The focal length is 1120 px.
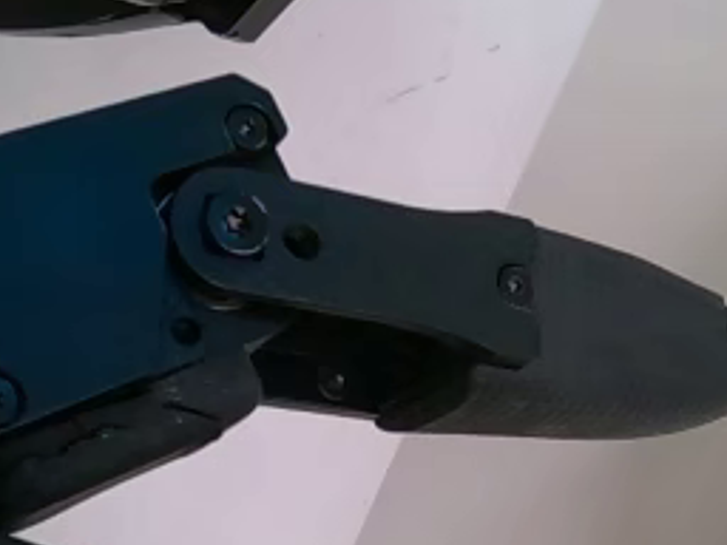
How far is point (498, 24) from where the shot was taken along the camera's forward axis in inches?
35.36

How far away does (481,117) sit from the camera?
91.5 centimetres

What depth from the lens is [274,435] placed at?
0.65 metres

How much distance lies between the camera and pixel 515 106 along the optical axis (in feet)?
3.29

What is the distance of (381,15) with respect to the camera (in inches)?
26.40

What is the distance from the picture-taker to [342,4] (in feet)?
2.01
